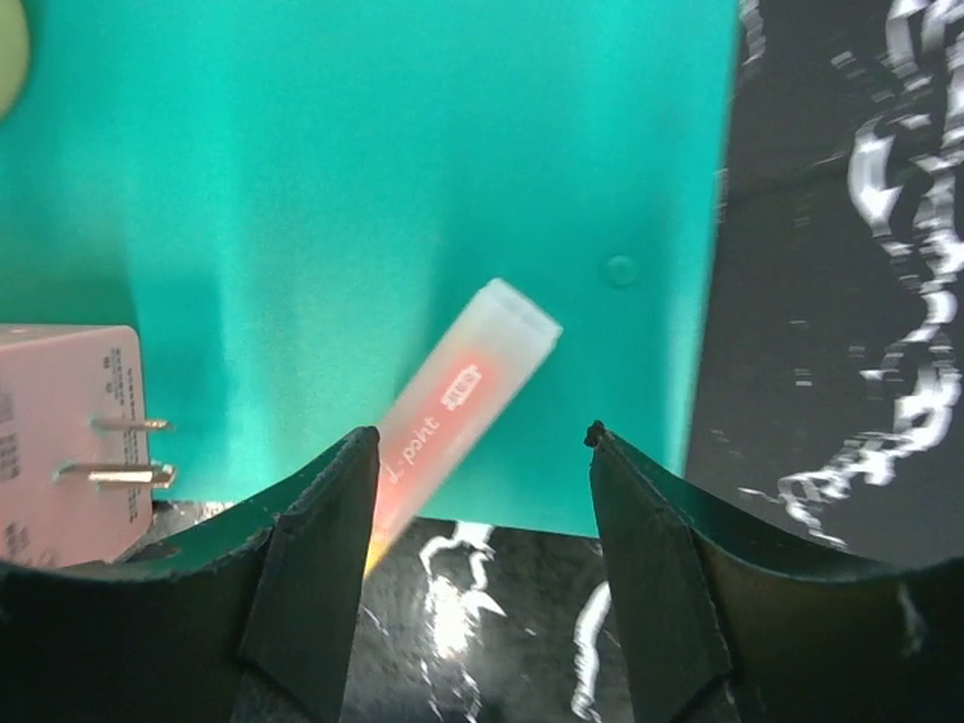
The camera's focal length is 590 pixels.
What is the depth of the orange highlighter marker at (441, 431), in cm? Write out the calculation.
Actual size ≈ 2.3 cm
Edges: (399, 397), (466, 452)
Size in the image = √((466 - 399)² + (452 - 397)²) = 87 px
Depth = focal length · actual size / size in the image = 590 · 2.3 / 87 = 15.6 cm
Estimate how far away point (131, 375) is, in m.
0.158
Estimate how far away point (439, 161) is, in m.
0.152
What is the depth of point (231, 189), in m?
0.155
